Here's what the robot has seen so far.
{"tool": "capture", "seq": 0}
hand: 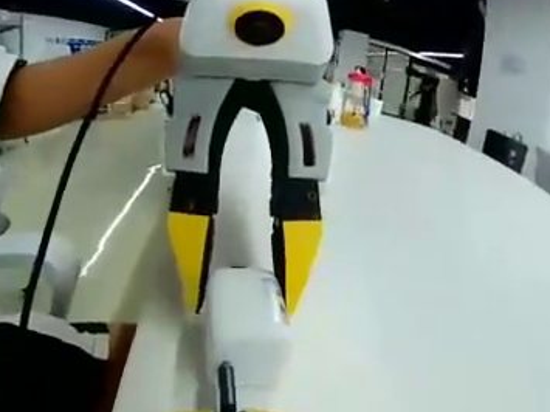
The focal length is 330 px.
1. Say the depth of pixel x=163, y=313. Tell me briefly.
Somewhere near 0.170 m.
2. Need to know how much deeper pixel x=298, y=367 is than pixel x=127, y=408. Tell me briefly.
Pixel x=298, y=367 sits 0.039 m further back.
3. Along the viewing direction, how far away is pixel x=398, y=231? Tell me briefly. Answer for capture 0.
That's 0.322 m.
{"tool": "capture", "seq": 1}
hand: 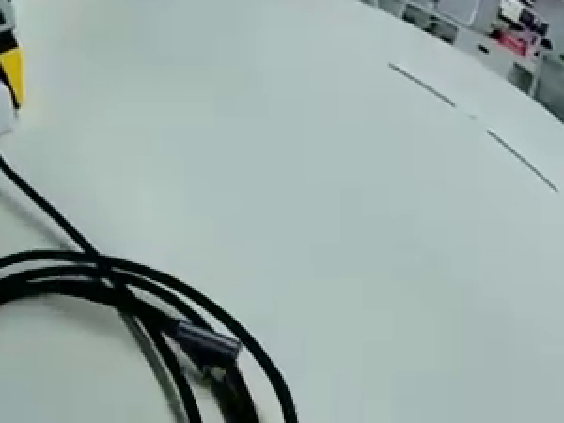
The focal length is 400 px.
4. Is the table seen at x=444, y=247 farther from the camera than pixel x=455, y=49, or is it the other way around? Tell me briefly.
It's pixel x=455, y=49.
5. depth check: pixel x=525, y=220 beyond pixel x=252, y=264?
yep
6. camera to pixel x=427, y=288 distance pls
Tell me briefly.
The depth is 0.210 m.
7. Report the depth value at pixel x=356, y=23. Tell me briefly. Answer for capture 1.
Its depth is about 0.805 m.
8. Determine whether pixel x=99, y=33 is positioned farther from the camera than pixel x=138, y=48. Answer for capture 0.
yep
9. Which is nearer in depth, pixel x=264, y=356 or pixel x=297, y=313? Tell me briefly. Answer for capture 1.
It looks like pixel x=264, y=356 is nearer.
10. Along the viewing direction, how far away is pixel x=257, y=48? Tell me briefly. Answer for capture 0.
About 0.151 m.
